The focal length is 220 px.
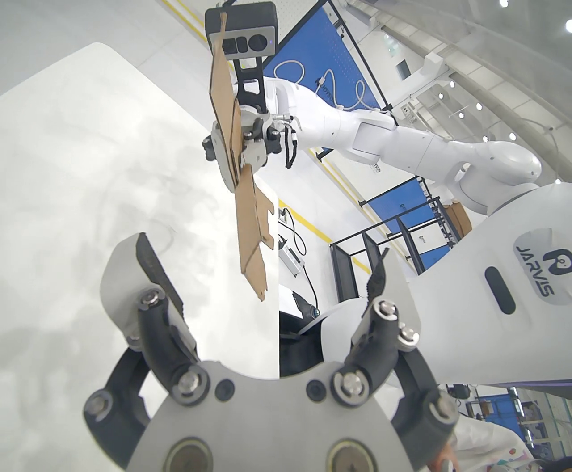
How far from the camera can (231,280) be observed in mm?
449

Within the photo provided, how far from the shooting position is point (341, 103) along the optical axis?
108.41 inches

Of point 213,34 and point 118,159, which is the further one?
point 118,159

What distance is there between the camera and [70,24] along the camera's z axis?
1.04 metres

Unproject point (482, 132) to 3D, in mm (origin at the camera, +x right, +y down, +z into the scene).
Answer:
(3825, -1958, 3622)

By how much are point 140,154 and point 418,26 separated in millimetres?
6000

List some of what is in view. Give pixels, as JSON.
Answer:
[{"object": "carton", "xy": [244, 196]}]

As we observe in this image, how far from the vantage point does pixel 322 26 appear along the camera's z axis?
2145 millimetres

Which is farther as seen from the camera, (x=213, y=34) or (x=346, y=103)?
(x=346, y=103)

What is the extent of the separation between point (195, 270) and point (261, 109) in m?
0.28

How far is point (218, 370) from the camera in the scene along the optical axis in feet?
0.20

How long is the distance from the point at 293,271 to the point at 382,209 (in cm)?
311.3

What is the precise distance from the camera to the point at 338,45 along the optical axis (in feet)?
7.49

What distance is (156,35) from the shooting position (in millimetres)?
1631

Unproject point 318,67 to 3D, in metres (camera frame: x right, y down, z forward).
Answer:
(0.536, -2.046, 2.457)

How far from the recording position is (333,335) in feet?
1.93

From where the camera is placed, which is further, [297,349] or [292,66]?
[292,66]

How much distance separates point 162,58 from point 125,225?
1968 mm
